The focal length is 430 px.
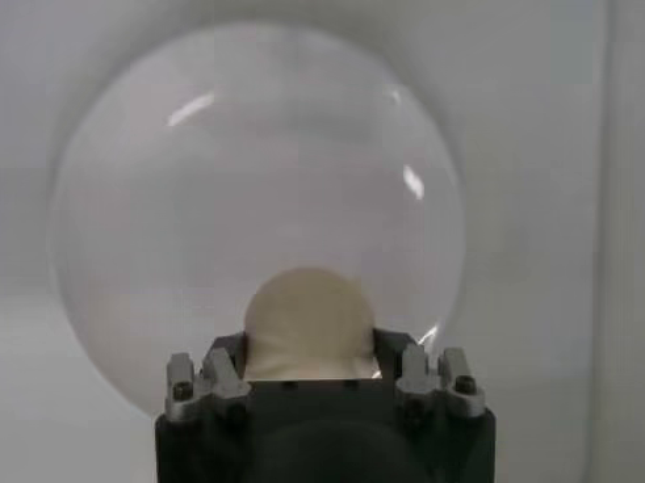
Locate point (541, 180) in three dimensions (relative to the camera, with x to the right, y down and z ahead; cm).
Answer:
(20.2, -5.6, 40.9)

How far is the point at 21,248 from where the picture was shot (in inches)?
12.05

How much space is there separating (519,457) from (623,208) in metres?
0.26

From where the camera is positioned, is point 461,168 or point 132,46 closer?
point 132,46

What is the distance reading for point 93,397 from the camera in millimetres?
322

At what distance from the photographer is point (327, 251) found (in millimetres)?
360

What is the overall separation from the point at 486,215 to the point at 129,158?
0.30 meters

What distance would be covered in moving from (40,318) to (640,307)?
1.657 ft

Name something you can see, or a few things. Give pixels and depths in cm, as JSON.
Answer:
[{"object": "plate", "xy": [206, 197], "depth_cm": 33.4}]

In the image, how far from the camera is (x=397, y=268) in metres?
0.37

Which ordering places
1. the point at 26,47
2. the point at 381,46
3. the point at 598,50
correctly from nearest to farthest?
the point at 26,47, the point at 381,46, the point at 598,50

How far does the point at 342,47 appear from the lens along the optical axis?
0.34 m

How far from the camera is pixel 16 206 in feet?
1.00

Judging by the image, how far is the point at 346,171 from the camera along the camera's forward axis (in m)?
0.36

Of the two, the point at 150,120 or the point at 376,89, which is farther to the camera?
the point at 376,89

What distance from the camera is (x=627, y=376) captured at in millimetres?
411

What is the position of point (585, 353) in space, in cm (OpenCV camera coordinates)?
(25.6, 11.0, 43.1)

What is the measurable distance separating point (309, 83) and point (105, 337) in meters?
0.25
